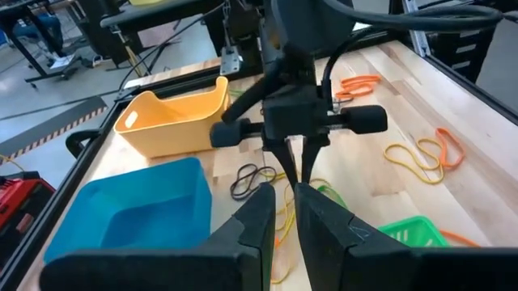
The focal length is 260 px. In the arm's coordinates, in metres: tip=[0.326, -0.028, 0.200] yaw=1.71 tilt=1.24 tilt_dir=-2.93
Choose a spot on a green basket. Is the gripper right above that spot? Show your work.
Green basket: at (414, 230)
Going straight down, the gripper lands: below the image
Offset right in the image ≈ 0.102 m
Offset up in the image ≈ 0.067 m
Image right, in the arm's axes = (cos(yaw), sin(yaw)) = (cos(1.71), sin(1.71)) = (-0.139, 0.990)
Image up, in the arm's axes = (-sin(yaw), cos(yaw)) = (-0.990, -0.139)
Move = offset right · image right + offset up · image up = 0.102 · (-0.139, 0.990) + 0.067 · (-0.990, -0.139) = (-0.081, 0.092) m
New position = tip + move = (0.326, -0.028) + (-0.081, 0.092) = (0.245, 0.064) m
Length of the move = √((-0.081)² + 0.092²) = 0.123 m
Lined up (within 0.02 m)? 0.123 ≥ 0.02, so no
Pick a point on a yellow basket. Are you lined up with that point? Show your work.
Yellow basket: at (164, 125)
Going straight down, the gripper lands: below the image
Offset right in the image ≈ -0.198 m
Offset up in the image ≈ 0.283 m
Image right, in the arm's axes = (cos(yaw), sin(yaw)) = (cos(1.71), sin(1.71)) = (-0.139, 0.990)
Image up, in the arm's axes = (-sin(yaw), cos(yaw)) = (-0.990, -0.139)
Move = offset right · image right + offset up · image up = -0.198 · (-0.139, 0.990) + 0.283 · (-0.990, -0.139) = (-0.253, -0.235) m
New position = tip + move = (0.326, -0.028) + (-0.253, -0.235) = (0.073, -0.263) m
Length of the move = √((-0.253)² + (-0.235)²) = 0.345 m
Lined up (within 0.02 m)? 0.345 ≥ 0.02, so no
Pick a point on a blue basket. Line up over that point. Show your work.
Blue basket: at (141, 209)
Going straight down, the gripper lands: below the image
Offset right in the image ≈ -0.248 m
Offset up in the image ≈ 0.184 m
Image right, in the arm's axes = (cos(yaw), sin(yaw)) = (cos(1.71), sin(1.71)) = (-0.139, 0.990)
Image up, in the arm's axes = (-sin(yaw), cos(yaw)) = (-0.990, -0.139)
Move = offset right · image right + offset up · image up = -0.248 · (-0.139, 0.990) + 0.184 · (-0.990, -0.139) = (-0.148, -0.271) m
New position = tip + move = (0.326, -0.028) + (-0.148, -0.271) = (0.178, -0.299) m
Length of the move = √((-0.148)² + (-0.271)²) = 0.309 m
Lined up before the move (within 0.02 m)? 0.309 ≥ 0.02, so no
